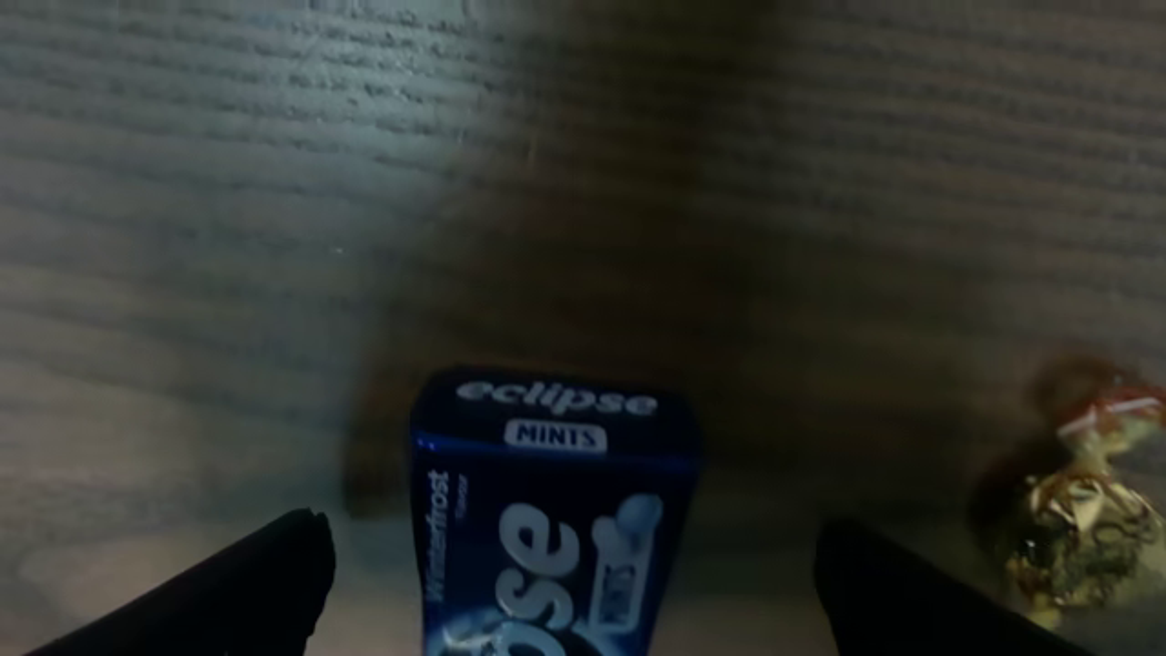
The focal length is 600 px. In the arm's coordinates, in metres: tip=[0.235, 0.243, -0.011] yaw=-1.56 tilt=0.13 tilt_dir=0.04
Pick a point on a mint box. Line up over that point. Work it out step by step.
Mint box: pixel (554, 492)
Spot straight below the gripper: (581, 516)
Error right in the picture ~ -0.004 m
Error up in the picture ~ 0.019 m
Picture right, in the arm's axes = (cos(yaw), sin(yaw)) = (cos(-1.56), sin(-1.56)) = (0.011, -1.000)
Picture up, in the arm's axes = (-sin(yaw), cos(yaw)) = (1.000, 0.011)
Move = error right * picture right + error up * picture up = -0.004 * (0.011, -1.000) + 0.019 * (1.000, 0.011) = (0.019, 0.004) m
Goal = tip + move = (0.235, 0.243) + (0.019, 0.004) = (0.254, 0.247) m
Length of the move = sqrt(0.019**2 + 0.004**2) = 0.019 m
Already lined up (within 0.02 m)? 0.019 < 0.02, so yes
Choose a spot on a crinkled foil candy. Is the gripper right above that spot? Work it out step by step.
Crinkled foil candy: pixel (1075, 520)
Spot straight below the gripper: (581, 516)
Error right in the picture ~ 0.076 m
Error up in the picture ~ 0.006 m
Picture right, in the arm's axes = (cos(yaw), sin(yaw)) = (cos(-1.56), sin(-1.56)) = (0.011, -1.000)
Picture up, in the arm's axes = (-sin(yaw), cos(yaw)) = (1.000, 0.011)
Move = error right * picture right + error up * picture up = 0.076 * (0.011, -1.000) + 0.006 * (1.000, 0.011) = (0.007, -0.076) m
Goal = tip + move = (0.235, 0.243) + (0.007, -0.076) = (0.242, 0.167) m
Length of the move = sqrt(0.007**2 + (-0.076)**2) = 0.076 m
Lined up (within 0.02 m)? 0.076 >= 0.02, so no
